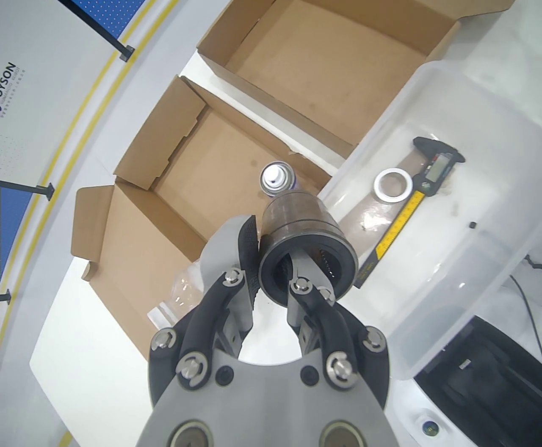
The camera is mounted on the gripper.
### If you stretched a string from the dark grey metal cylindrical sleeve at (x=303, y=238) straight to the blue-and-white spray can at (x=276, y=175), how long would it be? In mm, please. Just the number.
132

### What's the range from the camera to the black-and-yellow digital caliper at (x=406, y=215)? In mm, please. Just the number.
277

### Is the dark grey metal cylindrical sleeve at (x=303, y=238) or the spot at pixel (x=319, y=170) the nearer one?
dark grey metal cylindrical sleeve at (x=303, y=238)

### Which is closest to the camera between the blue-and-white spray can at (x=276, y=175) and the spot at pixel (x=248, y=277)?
spot at pixel (x=248, y=277)

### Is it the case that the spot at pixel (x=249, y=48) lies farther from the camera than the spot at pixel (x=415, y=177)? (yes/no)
Yes

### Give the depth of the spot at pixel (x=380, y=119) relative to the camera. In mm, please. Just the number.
213

